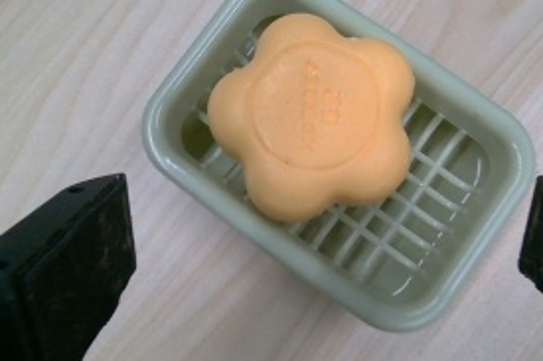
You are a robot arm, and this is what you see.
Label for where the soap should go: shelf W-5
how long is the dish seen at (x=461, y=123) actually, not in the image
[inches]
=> Approximately 4.8 in
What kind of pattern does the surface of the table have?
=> The table has a pale wood-grain pattern.
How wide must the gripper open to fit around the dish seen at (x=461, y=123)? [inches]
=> Approximately 3.3 in
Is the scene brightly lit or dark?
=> The scene is brightly lit.
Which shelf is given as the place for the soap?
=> The soap should go on shelf W-5.
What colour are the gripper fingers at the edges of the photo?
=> The gripper fingers are black.
